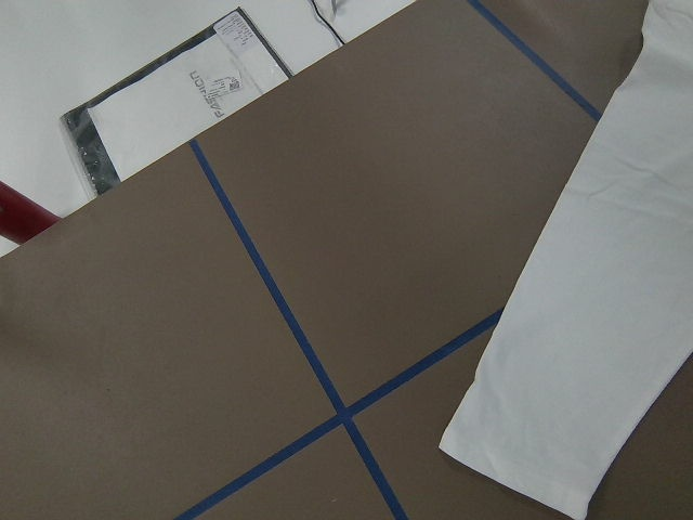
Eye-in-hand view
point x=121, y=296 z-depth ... 23 in
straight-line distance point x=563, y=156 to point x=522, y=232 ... 4 in
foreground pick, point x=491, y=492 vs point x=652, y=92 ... point x=491, y=492
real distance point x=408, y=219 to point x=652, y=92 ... 12 in
